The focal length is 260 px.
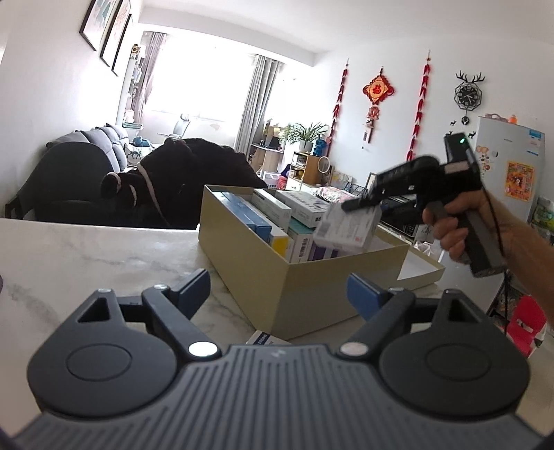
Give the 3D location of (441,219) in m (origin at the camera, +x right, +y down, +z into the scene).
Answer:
(0.191, 0.007, 0.258)

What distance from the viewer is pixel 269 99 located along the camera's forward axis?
4.800m

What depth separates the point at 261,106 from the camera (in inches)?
187.92

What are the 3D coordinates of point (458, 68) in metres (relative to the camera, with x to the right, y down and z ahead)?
(1.748, -1.407, 1.729)

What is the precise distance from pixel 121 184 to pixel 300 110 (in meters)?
3.817

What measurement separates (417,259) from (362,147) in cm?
264.4

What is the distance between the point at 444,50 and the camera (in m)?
1.832

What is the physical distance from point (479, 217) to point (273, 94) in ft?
16.887

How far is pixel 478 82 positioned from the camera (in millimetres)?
1574

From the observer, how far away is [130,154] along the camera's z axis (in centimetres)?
254.0

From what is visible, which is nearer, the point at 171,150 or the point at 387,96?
the point at 171,150

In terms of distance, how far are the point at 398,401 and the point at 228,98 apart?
16.647ft

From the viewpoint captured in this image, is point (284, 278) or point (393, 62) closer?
point (284, 278)

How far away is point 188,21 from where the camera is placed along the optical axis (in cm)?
282.6

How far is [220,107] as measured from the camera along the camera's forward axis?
4507 mm

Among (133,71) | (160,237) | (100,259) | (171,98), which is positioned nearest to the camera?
(100,259)

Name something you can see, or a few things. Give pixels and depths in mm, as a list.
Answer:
- open beige storage box (304, 273): 253 mm
- marble table (87, 253): 338 mm

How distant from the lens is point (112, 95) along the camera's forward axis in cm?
238.6
